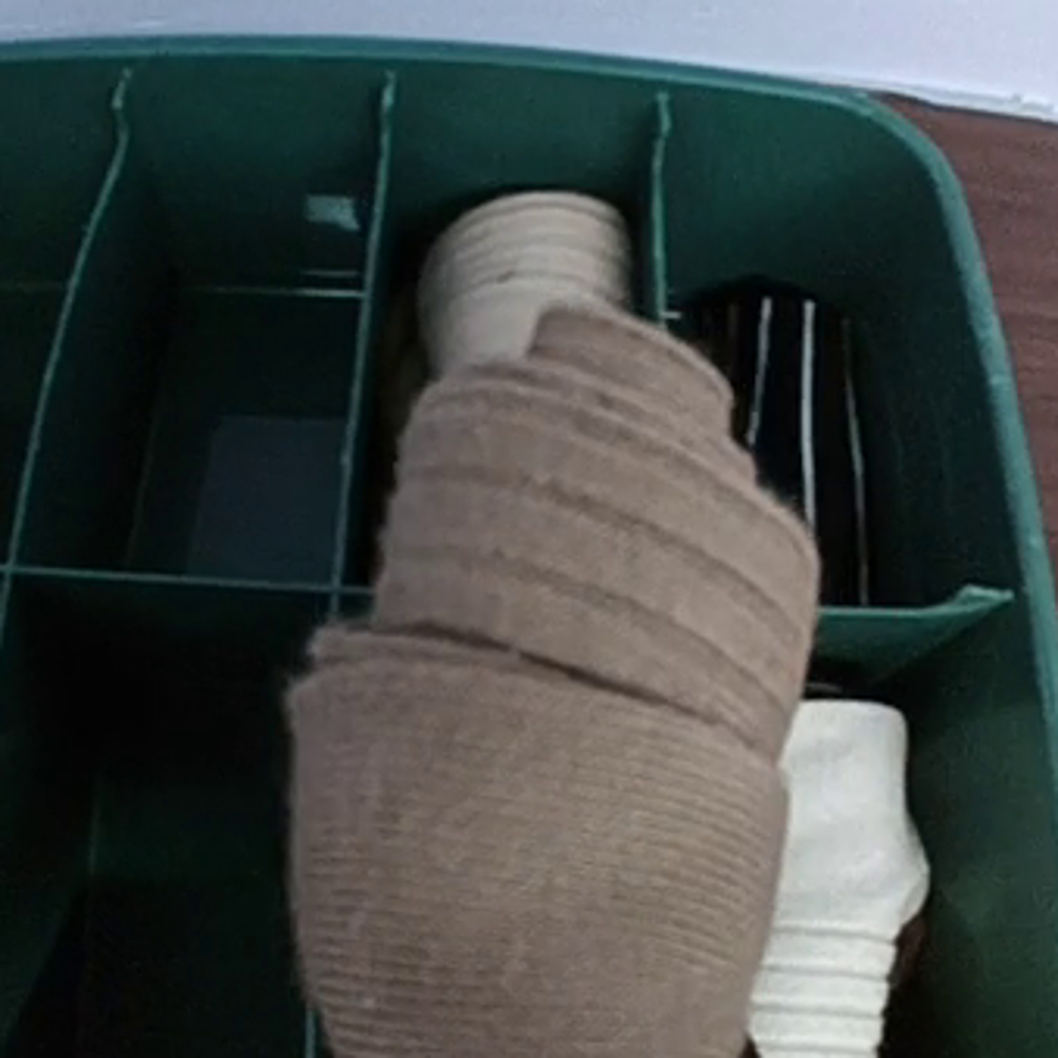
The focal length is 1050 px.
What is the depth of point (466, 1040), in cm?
7.1
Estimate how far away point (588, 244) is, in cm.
22.9
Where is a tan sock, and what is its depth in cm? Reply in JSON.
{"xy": [541, 806], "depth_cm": 7.4}
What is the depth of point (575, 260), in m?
0.225
